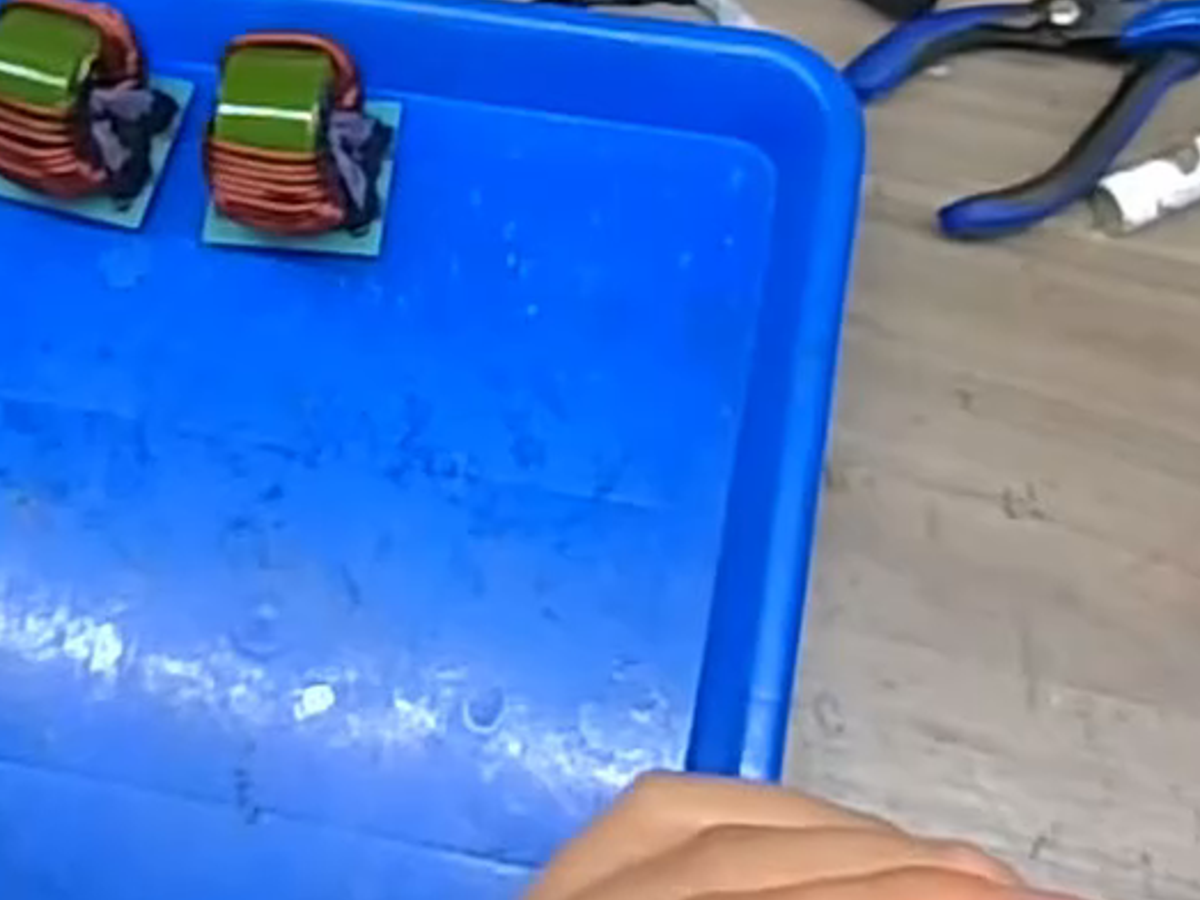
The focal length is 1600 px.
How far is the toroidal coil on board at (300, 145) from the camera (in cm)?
40.3
